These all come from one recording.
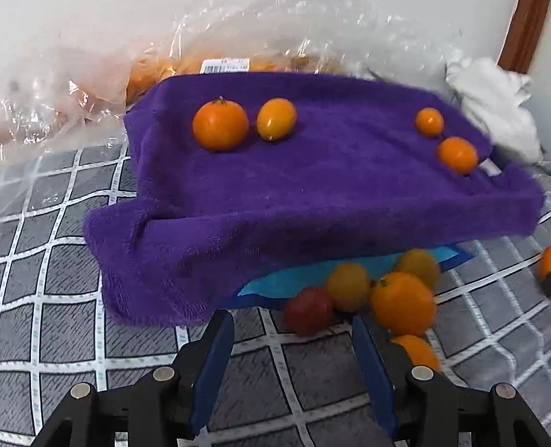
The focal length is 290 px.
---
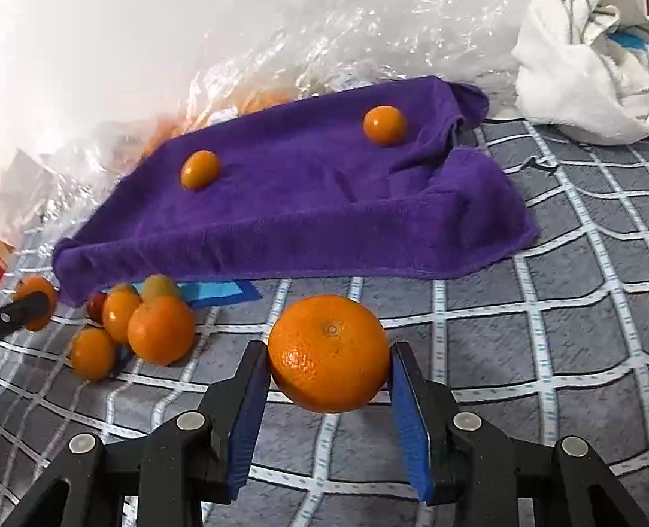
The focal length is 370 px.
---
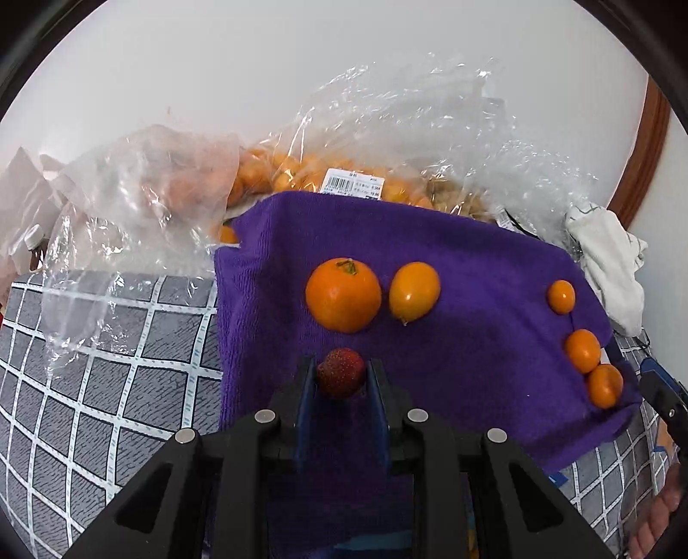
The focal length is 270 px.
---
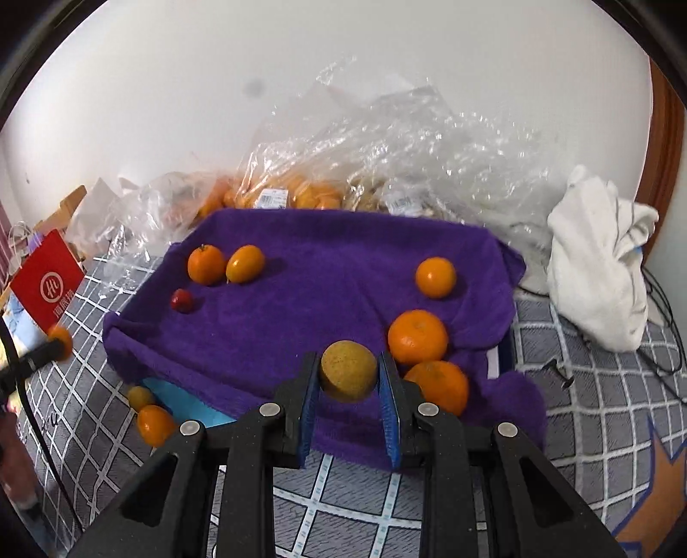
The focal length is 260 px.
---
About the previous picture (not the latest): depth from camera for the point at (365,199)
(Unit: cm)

19.9 centimetres

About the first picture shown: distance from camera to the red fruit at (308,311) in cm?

12.6 centimetres

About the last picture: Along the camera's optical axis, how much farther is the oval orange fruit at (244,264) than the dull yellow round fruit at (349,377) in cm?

13.2 centimetres

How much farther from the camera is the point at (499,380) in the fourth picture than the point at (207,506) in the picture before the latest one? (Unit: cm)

8.8 centimetres

